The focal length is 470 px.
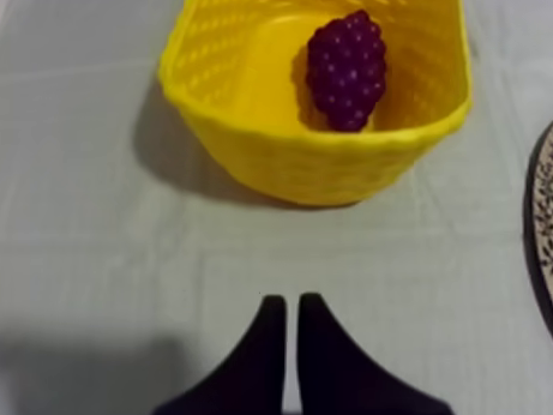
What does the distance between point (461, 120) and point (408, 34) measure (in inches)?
6.77

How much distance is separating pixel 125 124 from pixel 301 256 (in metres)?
0.193

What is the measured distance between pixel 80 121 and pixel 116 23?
127 mm

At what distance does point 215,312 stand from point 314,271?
0.077 meters

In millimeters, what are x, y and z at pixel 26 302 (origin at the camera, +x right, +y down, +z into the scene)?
(-198, 75, 324)

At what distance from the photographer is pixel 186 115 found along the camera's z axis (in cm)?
26.5

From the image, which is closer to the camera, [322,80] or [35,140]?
[322,80]

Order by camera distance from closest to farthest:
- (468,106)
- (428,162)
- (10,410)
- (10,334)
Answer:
(468,106) → (10,410) → (10,334) → (428,162)

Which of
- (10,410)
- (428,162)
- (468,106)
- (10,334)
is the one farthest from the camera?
(428,162)

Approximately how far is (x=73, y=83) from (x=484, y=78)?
0.400 meters

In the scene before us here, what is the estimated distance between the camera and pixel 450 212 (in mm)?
351

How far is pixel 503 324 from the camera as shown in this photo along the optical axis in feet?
1.023

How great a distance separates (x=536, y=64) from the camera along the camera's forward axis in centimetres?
41.7

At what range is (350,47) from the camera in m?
0.350

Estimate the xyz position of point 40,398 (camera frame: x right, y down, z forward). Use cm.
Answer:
(-17.7, 14.2, 29.3)

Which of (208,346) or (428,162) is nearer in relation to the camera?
(208,346)

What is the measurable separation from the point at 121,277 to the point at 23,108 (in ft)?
0.700

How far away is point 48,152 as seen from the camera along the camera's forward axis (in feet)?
1.247

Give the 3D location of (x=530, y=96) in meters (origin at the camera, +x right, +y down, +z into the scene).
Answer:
(0.251, -0.111, 0.399)

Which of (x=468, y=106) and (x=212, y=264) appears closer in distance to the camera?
(x=468, y=106)

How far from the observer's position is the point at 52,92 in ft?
1.337

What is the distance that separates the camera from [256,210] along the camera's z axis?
0.354 m

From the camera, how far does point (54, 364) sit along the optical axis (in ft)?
0.999
